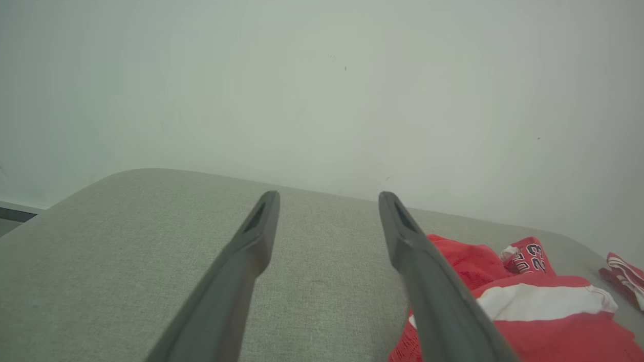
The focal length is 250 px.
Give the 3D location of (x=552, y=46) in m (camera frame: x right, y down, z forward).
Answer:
(0.568, -0.333, 0.593)

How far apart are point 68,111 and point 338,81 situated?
26.53 inches

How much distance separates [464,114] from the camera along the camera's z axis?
647 mm

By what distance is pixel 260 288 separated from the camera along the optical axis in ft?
0.821

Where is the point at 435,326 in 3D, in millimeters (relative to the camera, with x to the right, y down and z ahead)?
(29, 37, 60)

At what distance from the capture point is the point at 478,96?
2.072 ft

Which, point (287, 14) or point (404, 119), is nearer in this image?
point (287, 14)

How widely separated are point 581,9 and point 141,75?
106.0 centimetres

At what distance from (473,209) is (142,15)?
3.274 ft

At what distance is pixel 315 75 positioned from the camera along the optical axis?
59.7 centimetres

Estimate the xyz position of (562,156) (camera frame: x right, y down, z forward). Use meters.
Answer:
(0.708, -0.072, 0.703)

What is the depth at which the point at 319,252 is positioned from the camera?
12.38 inches

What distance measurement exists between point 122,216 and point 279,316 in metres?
0.255

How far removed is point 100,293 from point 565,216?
45.62 inches

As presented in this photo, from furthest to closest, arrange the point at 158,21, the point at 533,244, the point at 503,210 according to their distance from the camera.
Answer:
the point at 503,210
the point at 158,21
the point at 533,244

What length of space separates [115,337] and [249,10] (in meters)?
0.612

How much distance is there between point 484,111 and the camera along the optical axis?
64.7 centimetres

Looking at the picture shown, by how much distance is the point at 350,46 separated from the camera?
1.897 feet

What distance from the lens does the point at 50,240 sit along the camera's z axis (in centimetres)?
25.9

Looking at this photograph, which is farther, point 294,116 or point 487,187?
point 487,187

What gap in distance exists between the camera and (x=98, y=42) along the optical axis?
1.758 ft

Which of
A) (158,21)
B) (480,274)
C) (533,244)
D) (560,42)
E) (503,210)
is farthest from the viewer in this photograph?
(503,210)

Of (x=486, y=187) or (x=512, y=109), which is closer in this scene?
(x=512, y=109)
